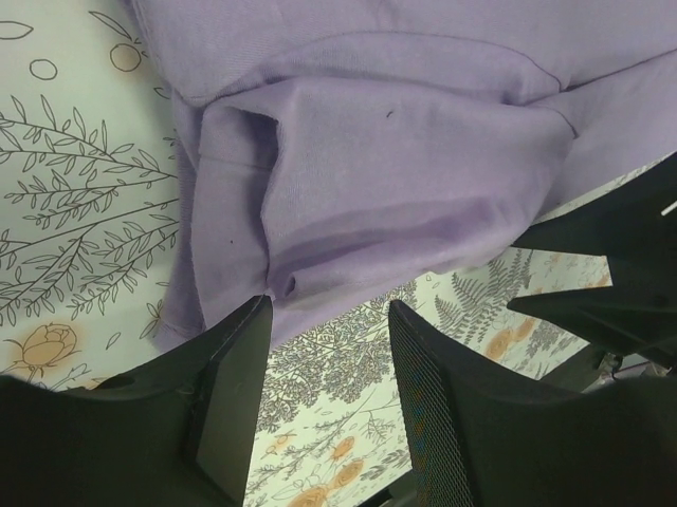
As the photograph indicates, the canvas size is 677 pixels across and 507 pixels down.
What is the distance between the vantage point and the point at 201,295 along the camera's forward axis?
15.5 cm

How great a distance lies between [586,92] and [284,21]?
210mm

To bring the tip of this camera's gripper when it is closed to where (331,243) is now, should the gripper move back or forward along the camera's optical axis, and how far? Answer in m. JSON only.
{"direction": "forward", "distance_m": 0.033}

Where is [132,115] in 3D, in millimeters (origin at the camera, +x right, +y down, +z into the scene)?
(-65, -46, 134)

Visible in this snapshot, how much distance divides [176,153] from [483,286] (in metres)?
0.250

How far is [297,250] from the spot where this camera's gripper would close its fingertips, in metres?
0.034

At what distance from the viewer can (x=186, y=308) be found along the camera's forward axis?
0.173 m

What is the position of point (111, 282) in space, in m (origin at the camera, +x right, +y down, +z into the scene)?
(-0.082, 0.010, 0.155)

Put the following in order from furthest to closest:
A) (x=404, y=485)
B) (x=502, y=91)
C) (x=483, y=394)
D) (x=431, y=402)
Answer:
1. (x=404, y=485)
2. (x=502, y=91)
3. (x=431, y=402)
4. (x=483, y=394)

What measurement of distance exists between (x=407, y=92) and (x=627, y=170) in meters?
0.303

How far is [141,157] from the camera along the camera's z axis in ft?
0.465

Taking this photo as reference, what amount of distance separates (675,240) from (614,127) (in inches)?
4.49

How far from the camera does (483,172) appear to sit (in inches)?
8.85

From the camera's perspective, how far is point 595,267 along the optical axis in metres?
0.436

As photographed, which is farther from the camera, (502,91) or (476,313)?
(476,313)

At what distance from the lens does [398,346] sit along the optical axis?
12.4 centimetres

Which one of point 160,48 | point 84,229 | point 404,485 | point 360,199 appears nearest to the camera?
point 160,48

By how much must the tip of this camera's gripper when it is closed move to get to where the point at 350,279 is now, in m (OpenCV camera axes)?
(0.010, -0.008, 0.029)

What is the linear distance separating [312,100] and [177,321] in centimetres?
10.3

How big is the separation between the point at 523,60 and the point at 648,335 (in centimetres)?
17.6

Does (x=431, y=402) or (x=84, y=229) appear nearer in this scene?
(x=431, y=402)

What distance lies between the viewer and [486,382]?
2.94 inches

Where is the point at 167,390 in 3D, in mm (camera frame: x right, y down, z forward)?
(-26, 22, 67)

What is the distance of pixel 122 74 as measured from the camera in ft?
0.419

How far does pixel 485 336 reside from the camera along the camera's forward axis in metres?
0.359

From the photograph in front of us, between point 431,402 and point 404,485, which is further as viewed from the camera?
point 404,485

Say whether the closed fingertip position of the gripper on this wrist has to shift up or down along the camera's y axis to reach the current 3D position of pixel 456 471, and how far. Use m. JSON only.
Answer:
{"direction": "down", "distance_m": 0.018}
